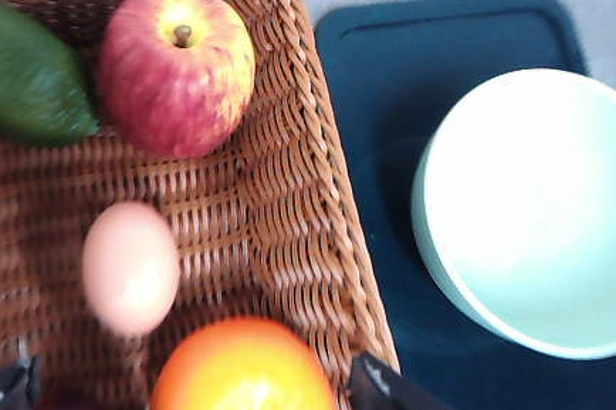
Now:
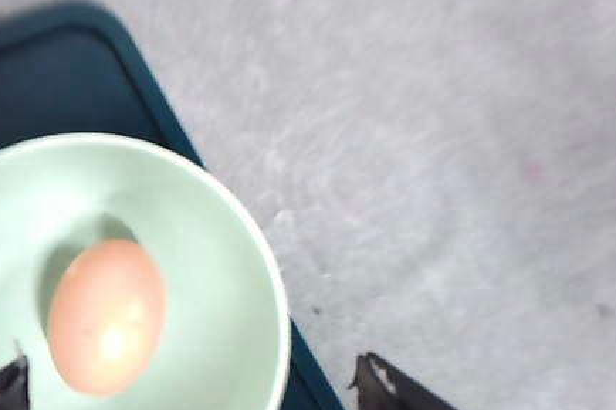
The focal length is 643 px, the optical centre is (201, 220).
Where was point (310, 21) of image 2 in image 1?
out of view
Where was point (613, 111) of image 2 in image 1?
out of view
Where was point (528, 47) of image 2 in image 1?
out of view
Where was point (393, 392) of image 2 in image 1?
on the gripper
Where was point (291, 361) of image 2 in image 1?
out of view
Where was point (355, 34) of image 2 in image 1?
out of view
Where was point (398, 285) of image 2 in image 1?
out of view
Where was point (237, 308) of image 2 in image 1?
out of view
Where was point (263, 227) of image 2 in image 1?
out of view
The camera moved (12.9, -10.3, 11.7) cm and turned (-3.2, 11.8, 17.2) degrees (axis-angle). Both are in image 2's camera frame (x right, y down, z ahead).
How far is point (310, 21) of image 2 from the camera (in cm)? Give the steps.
Match in image 1: out of view, so can't triangulate
Depth by eye ≈ 33.8 cm
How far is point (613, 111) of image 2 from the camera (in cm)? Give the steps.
Match in image 1: out of view, so can't triangulate
Depth by eye ≈ 38.8 cm
